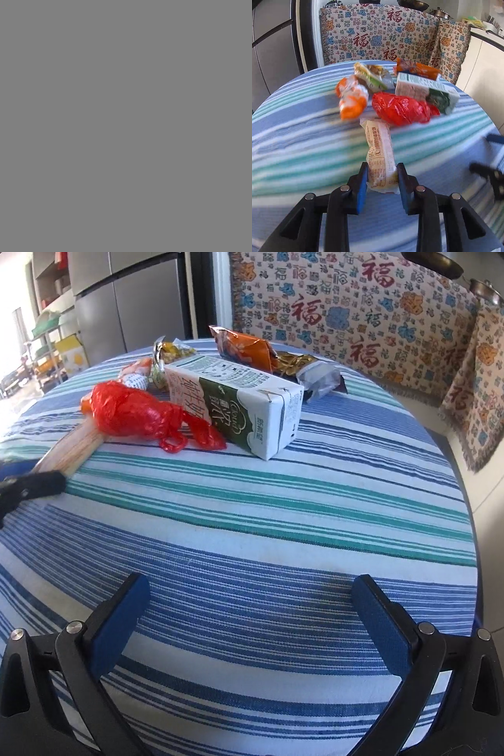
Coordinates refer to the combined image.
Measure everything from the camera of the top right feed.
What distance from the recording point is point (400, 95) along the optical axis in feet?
0.636

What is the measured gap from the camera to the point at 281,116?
0.189m

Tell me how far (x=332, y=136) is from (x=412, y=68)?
18.8cm

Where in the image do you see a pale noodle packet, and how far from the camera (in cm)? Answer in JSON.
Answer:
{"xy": [379, 155], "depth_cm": 11.8}

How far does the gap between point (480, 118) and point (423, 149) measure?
0.696ft

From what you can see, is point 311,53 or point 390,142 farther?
point 311,53

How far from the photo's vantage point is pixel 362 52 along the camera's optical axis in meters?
0.805

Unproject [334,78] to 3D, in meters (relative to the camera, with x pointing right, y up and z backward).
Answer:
(-0.117, 0.129, -0.288)

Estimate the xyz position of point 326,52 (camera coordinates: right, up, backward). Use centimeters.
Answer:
(-39.8, 57.1, -73.1)

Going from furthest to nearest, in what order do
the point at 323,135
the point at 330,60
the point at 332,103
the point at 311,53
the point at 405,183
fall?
the point at 330,60 > the point at 311,53 > the point at 332,103 > the point at 323,135 > the point at 405,183

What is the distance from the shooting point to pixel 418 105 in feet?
0.479

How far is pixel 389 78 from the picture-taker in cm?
20.8

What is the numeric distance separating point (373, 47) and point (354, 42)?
155 millimetres

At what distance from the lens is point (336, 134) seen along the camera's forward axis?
16.6cm

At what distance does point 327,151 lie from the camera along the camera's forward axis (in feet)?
0.481

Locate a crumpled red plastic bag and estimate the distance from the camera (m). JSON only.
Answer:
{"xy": [400, 110], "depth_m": 0.131}

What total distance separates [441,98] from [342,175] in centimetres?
19.5

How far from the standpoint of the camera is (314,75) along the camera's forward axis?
1.008ft

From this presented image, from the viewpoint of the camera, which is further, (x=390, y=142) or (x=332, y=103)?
(x=332, y=103)
